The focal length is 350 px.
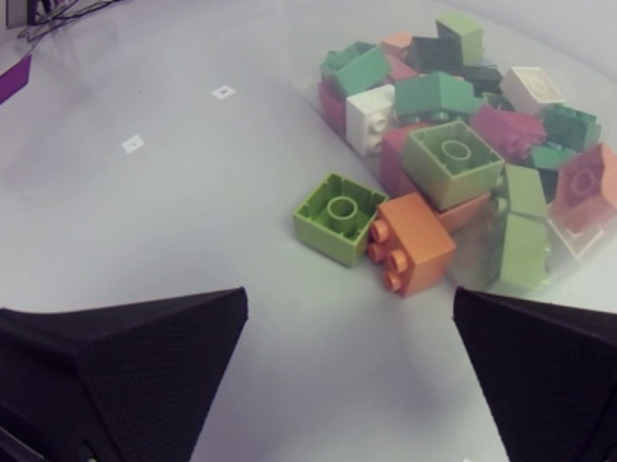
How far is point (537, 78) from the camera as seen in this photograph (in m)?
0.071

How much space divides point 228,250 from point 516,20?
0.505 ft

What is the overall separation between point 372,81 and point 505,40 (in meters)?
0.077

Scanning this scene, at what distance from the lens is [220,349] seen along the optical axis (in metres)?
0.090

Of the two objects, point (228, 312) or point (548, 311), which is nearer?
point (548, 311)

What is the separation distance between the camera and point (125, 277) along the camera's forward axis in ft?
0.536

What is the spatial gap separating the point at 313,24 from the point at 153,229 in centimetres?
14.2

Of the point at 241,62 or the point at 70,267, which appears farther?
the point at 241,62

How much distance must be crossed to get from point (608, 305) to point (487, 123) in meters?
0.129

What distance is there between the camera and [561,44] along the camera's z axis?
59 mm

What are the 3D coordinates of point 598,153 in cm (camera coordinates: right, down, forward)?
(7.4, -1.9, 6.4)

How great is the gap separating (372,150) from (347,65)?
0.156 feet

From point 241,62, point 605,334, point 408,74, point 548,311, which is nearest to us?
point 605,334

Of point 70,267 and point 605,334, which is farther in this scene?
point 70,267

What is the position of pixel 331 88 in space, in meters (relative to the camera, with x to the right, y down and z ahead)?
(0.012, -0.081, 0.185)

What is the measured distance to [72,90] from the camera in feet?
1.029

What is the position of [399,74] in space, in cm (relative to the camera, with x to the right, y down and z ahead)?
(3.5, -6.3, 12.5)

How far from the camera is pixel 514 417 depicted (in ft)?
0.200

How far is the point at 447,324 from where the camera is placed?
137 millimetres

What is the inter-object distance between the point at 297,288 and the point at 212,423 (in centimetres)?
7.1

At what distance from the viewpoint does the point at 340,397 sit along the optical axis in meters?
0.124

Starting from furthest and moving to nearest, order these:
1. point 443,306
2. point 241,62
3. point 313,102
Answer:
point 241,62 > point 313,102 > point 443,306

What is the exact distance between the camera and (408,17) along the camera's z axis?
101 millimetres
